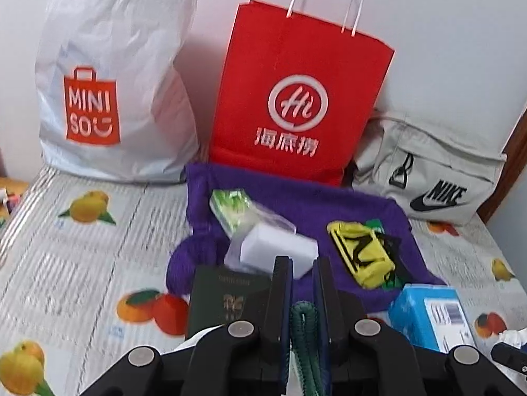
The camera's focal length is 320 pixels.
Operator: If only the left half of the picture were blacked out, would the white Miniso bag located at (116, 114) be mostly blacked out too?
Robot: yes
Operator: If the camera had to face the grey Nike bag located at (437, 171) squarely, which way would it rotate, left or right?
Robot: right
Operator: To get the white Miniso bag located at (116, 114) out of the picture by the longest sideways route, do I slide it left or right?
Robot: right
